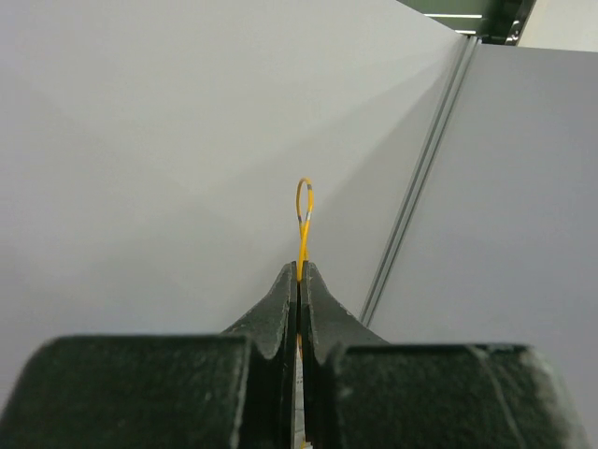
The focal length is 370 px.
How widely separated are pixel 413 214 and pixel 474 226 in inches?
6.70

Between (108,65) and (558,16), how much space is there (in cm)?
212.2

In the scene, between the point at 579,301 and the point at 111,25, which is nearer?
the point at 111,25

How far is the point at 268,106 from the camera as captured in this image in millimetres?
651

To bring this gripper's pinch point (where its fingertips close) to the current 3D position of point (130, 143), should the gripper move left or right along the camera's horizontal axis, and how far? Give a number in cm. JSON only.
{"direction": "left", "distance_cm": 26.4}

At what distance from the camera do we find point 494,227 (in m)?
0.791

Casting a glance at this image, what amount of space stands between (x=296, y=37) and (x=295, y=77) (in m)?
0.064

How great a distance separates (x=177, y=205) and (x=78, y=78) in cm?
23.9

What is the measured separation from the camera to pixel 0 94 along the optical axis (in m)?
0.448

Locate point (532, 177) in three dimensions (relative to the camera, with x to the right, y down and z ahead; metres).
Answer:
(0.460, -0.098, 0.732)

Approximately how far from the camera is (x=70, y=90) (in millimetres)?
484

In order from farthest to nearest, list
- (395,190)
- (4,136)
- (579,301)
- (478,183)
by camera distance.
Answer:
(395,190) > (478,183) > (579,301) > (4,136)

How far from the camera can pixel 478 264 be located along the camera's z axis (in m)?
0.818

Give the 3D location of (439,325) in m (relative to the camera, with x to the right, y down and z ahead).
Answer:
(0.333, 0.247, 0.896)

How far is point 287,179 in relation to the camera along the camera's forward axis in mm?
740

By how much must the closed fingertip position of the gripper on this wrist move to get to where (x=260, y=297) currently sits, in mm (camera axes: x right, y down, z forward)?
(-99, 147, 690)

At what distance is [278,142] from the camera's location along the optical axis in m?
0.694

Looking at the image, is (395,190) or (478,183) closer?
(478,183)

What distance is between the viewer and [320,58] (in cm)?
66.5

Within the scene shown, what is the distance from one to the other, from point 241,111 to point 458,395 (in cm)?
64.6

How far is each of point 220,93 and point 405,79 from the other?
417mm

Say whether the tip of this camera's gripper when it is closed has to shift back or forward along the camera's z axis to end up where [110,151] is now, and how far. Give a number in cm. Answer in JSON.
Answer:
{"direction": "forward", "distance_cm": 39.6}

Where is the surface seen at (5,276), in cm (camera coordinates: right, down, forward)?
(-44.9, 7.6, 54.3)

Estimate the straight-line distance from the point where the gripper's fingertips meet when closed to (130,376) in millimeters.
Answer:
118

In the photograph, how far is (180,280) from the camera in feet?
2.326

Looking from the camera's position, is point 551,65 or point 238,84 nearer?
point 238,84

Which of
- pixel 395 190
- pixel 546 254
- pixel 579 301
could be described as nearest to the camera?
pixel 579 301
